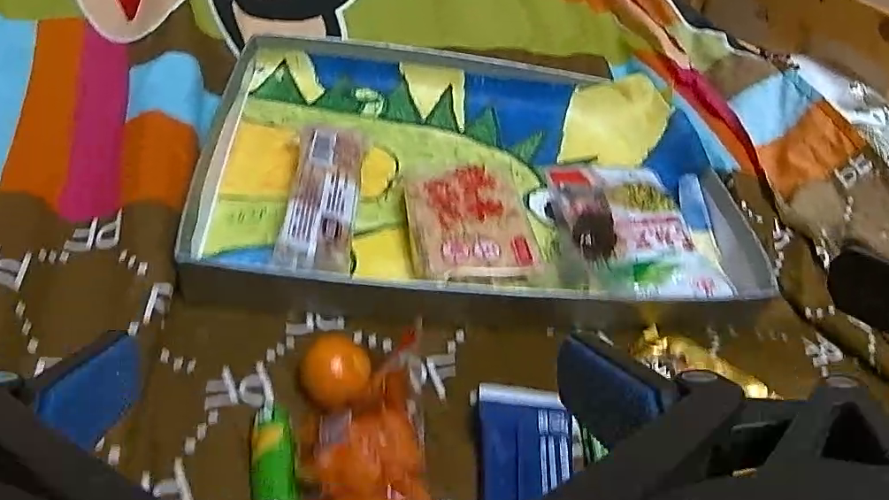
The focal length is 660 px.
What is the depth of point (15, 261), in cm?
28.8
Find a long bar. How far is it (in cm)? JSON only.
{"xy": [322, 197], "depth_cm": 37.3}
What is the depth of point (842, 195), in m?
0.422
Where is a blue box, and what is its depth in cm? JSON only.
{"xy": [512, 441], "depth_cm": 26.7}
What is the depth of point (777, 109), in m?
0.516
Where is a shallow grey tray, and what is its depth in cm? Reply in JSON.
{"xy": [203, 184], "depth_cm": 38.4}
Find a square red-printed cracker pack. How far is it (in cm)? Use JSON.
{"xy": [470, 224], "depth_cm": 38.4}
